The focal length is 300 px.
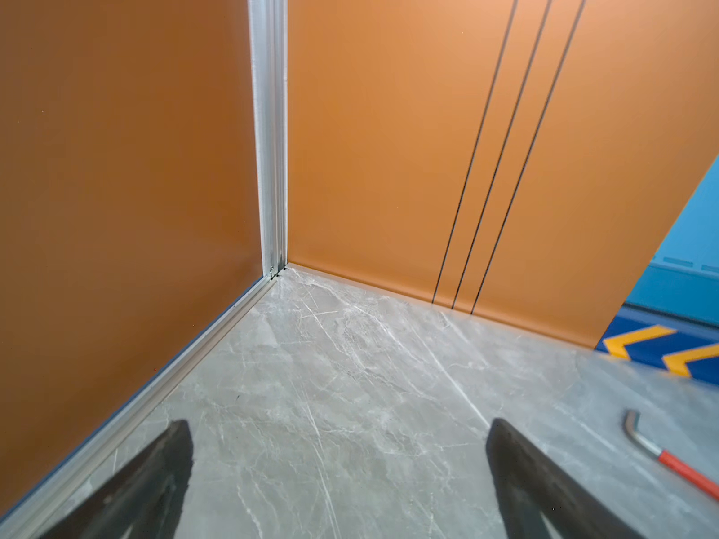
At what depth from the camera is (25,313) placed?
0.821ft

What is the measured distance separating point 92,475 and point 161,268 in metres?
0.215

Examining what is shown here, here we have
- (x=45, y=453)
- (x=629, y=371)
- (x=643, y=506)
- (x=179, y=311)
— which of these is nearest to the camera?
(x=45, y=453)

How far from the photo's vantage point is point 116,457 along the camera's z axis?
0.958 feet

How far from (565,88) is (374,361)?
1.395 feet

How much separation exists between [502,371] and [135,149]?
1.777ft

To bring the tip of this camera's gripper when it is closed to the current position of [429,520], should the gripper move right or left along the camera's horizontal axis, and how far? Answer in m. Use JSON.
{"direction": "right", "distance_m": 0.071}

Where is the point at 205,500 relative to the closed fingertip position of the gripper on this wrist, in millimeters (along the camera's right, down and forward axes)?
(-136, 151, 180)

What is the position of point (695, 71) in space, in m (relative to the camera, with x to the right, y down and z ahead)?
(0.387, -0.214, 0.372)

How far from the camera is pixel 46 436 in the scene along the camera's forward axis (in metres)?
0.286

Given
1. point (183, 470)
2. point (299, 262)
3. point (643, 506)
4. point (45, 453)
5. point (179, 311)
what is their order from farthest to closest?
1. point (299, 262)
2. point (179, 311)
3. point (643, 506)
4. point (45, 453)
5. point (183, 470)

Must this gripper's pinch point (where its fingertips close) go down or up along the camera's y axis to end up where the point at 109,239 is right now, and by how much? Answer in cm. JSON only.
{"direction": "up", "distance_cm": 8.0}

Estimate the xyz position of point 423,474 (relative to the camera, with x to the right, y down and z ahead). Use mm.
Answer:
(65, 199, 322)

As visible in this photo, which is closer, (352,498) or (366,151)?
(352,498)

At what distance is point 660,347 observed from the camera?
51.9 centimetres

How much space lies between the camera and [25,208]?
0.236 m

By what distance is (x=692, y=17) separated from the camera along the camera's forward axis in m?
0.354

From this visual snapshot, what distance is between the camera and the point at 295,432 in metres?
0.339

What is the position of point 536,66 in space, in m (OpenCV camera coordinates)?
(0.229, -0.248, 0.406)

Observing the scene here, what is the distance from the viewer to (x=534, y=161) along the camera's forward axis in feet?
1.490

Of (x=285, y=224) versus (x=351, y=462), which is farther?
(x=285, y=224)

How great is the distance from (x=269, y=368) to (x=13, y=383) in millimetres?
242

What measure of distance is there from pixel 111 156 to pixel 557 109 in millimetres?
544

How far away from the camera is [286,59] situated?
481 millimetres

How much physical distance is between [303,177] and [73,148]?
348mm

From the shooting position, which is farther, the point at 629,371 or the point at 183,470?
the point at 629,371

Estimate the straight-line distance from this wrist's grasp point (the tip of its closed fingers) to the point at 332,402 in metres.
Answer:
0.300
